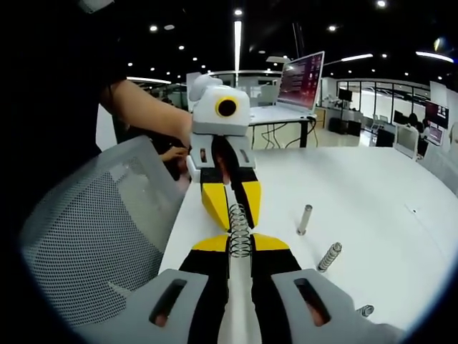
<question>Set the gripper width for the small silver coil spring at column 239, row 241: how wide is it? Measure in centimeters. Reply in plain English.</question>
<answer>The real-world width of the small silver coil spring at column 239, row 241 is close to 1.6cm.</answer>
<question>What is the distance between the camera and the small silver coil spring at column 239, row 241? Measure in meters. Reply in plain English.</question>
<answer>The small silver coil spring at column 239, row 241 lies at roughly 0.111m from the camera.</answer>
